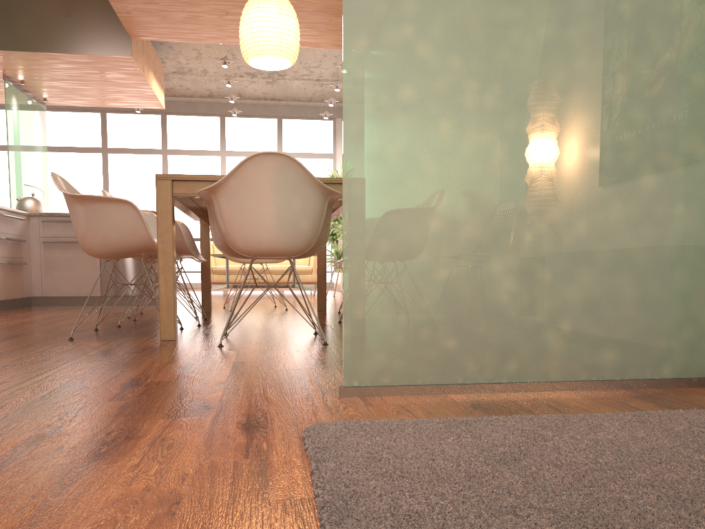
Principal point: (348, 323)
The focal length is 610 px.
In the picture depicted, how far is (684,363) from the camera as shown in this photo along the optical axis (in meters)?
1.81

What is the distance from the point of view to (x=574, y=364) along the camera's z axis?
5.77ft

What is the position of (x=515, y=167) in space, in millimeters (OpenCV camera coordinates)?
(464, -434, 1686)

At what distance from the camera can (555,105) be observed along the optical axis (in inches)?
66.4

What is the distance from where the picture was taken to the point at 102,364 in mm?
2246

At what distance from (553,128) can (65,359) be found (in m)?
1.93

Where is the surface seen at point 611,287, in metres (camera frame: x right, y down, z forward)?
(0.76, -0.10, 1.75)

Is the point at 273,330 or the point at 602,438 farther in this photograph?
the point at 273,330

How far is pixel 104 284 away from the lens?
5.96 meters

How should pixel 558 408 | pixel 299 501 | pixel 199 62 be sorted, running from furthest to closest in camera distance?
pixel 199 62 → pixel 558 408 → pixel 299 501

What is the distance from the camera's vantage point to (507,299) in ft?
5.63

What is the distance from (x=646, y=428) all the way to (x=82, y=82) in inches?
310

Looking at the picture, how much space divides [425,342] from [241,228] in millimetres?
1373

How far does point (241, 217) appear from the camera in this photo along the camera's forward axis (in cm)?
275

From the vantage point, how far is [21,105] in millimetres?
7559

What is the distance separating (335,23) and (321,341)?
14.2 feet

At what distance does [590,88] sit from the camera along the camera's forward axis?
1695 mm

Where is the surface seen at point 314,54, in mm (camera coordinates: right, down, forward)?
(-467, -3815, 8628)

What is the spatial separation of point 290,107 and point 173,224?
8.69 m

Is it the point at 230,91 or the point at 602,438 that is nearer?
the point at 602,438

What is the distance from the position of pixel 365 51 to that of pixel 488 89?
35 centimetres

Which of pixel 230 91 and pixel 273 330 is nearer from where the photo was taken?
pixel 273 330

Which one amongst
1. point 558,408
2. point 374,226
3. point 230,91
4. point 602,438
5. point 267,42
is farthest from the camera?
point 230,91
